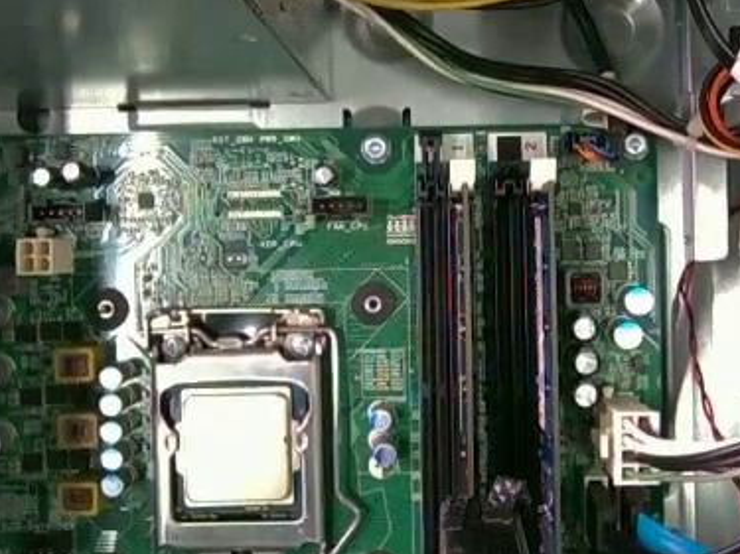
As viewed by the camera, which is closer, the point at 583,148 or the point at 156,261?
the point at 583,148

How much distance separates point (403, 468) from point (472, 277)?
2.27 inches

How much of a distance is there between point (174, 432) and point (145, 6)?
128 millimetres

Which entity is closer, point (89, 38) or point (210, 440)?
point (89, 38)

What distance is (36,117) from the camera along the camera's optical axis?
0.768 feet

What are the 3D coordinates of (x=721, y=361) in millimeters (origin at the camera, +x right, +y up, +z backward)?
(106, -26, -228)

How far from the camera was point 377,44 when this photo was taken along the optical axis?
0.747ft

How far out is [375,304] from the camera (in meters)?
0.222

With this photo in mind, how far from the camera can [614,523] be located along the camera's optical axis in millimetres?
197

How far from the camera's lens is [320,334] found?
22.1 centimetres

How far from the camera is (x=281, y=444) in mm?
221

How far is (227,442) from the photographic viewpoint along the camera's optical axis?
22.2cm

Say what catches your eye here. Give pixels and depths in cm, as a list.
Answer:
- green motherboard (298, 217): 22.3 cm
- square silver processor socket (239, 444): 22.2 cm

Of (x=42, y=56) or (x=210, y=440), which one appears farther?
(x=210, y=440)

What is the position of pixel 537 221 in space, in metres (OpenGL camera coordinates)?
(0.044, 0.014, -0.199)

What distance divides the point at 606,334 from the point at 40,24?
157 mm

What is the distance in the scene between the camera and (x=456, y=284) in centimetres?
21.4

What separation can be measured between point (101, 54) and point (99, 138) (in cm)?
6.2
